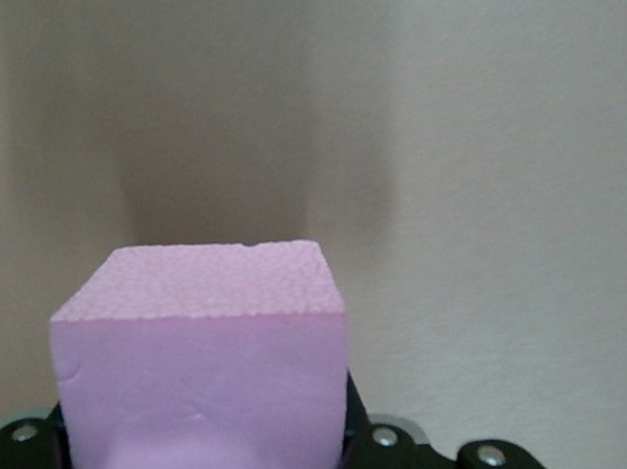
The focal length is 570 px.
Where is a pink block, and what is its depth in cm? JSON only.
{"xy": [200, 356], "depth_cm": 11.0}
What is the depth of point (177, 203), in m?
0.219
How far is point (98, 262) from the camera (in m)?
0.225
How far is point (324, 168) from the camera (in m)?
0.209
